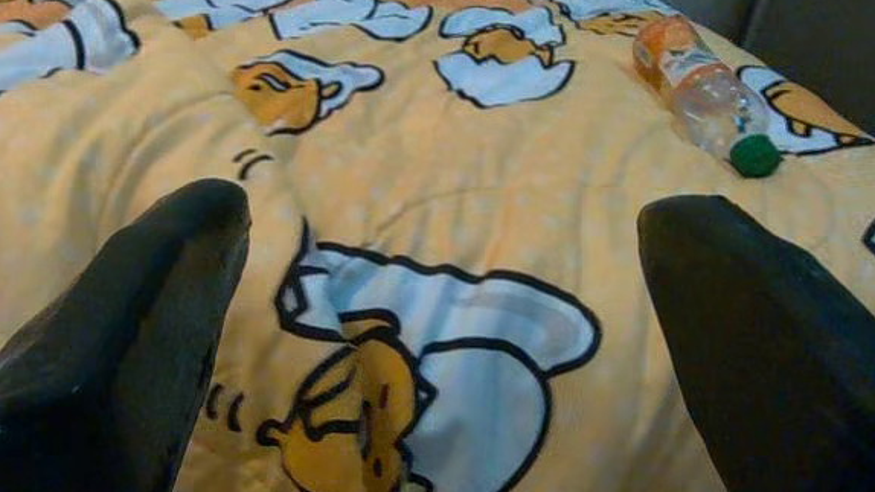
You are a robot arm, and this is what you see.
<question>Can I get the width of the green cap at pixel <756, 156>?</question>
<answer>~31 mm</answer>
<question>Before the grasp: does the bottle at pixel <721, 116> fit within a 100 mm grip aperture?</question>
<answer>yes</answer>
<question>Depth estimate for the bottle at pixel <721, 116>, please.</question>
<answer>~480 mm</answer>
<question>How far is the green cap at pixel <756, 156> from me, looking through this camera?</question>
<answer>~436 mm</answer>
